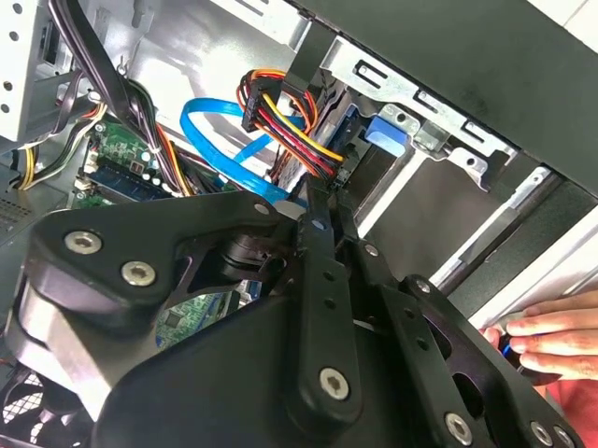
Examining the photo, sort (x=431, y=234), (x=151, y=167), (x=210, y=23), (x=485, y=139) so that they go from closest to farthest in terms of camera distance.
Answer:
(x=485, y=139) < (x=431, y=234) < (x=210, y=23) < (x=151, y=167)

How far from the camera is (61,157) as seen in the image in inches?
12.39

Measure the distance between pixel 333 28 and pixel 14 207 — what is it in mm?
315

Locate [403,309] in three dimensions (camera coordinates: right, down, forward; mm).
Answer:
(28, 23, 98)

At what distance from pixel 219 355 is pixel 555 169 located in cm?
13.9

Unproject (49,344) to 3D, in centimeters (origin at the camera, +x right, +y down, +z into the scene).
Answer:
(-5.0, 2.5, 7.4)

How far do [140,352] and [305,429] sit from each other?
0.034m

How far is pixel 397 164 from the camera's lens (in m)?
0.163

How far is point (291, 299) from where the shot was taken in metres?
0.092

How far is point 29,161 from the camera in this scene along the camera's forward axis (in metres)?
0.294

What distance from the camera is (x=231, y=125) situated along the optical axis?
1.033 ft

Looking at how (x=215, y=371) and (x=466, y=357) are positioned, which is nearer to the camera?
(x=215, y=371)

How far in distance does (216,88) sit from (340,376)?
28.1 centimetres

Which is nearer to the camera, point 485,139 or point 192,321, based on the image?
point 485,139

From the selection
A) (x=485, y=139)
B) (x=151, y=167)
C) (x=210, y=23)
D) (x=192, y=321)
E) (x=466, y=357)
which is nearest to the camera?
(x=466, y=357)

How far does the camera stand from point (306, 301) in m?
0.083

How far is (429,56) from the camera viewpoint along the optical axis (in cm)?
12.2

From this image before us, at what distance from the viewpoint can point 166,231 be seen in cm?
8.7

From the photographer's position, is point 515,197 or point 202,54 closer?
point 515,197

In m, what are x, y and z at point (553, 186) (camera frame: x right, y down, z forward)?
(0.101, -0.014, 0.144)

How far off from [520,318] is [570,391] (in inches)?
12.82

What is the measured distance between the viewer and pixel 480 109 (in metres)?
0.130

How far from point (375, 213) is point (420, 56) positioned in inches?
2.86
